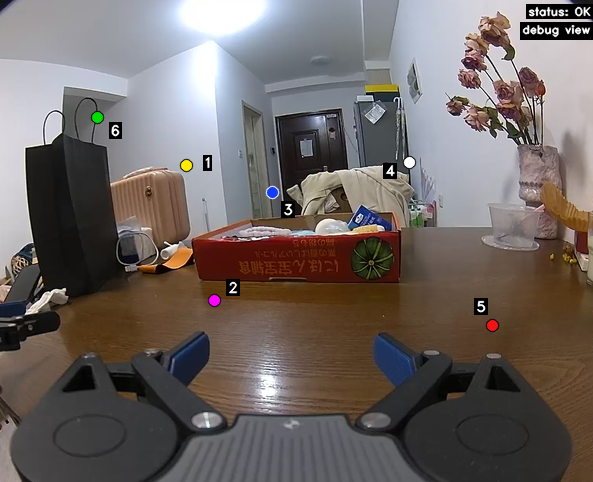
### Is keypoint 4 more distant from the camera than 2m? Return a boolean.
True

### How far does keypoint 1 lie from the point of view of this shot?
2.99m.

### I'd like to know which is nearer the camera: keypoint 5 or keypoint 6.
Keypoint 5.

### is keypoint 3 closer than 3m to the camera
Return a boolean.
False

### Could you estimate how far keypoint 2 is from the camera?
0.37m.

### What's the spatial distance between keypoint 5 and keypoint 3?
4.57m.

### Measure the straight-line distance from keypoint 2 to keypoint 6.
4.26m.

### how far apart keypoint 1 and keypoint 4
2.47m.

